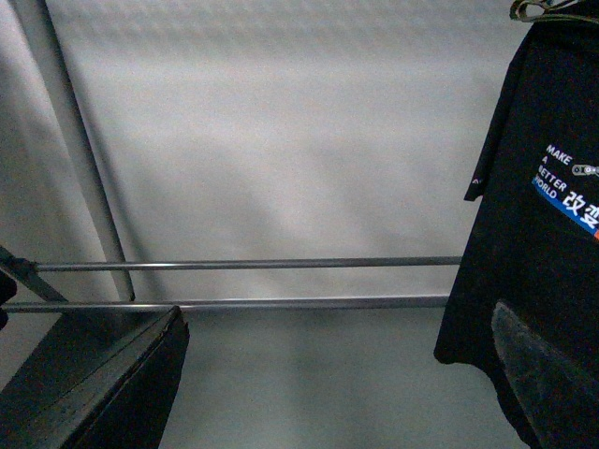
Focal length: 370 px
Q: Tell me: the surface at <108, 231> or the surface at <103, 384>, which is nearer the camera?
A: the surface at <103, 384>
Q: Quick one: depth of the surface at <157, 417>? A rough figure will do.
A: 3 in
Q: Distance of the surface at <77, 425> relative to the surface at <540, 344>? A rough figure will do.
A: 4 in
Q: Can you tell how far the surface at <64, 97> is from the camera? A rough figure will do.
A: 53 in
Q: Say the depth of the surface at <508, 335>. A rough figure will do.
A: 4 in
Q: Estimate depth: the surface at <540, 344>. A rough figure will do.
A: 3 in
